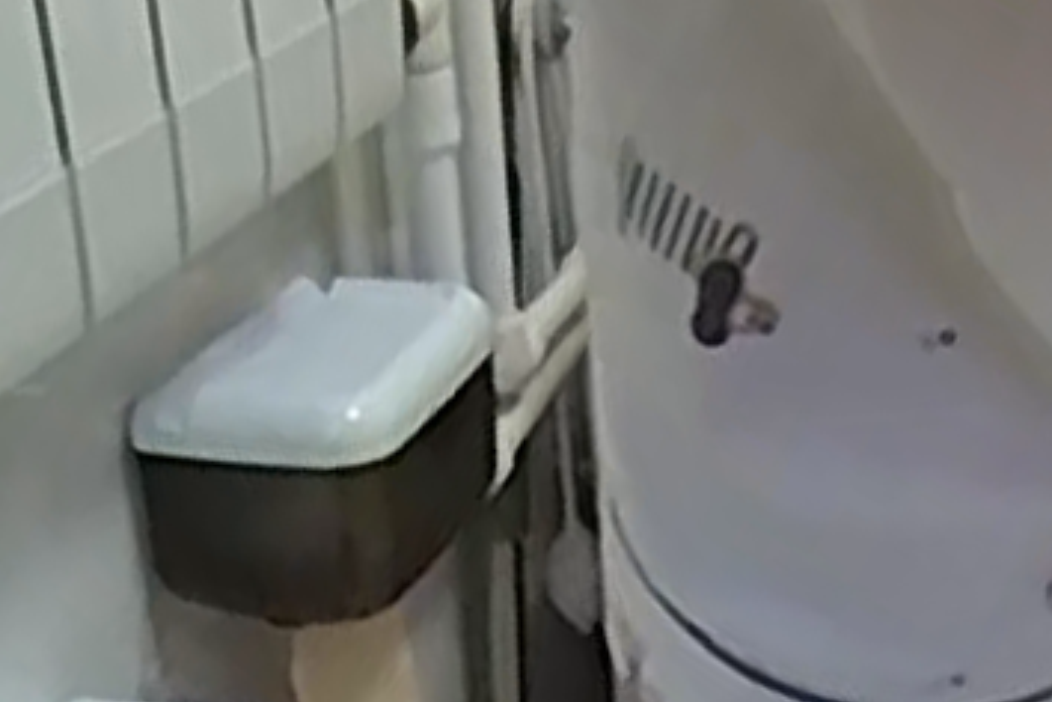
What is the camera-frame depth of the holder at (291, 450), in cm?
104.5
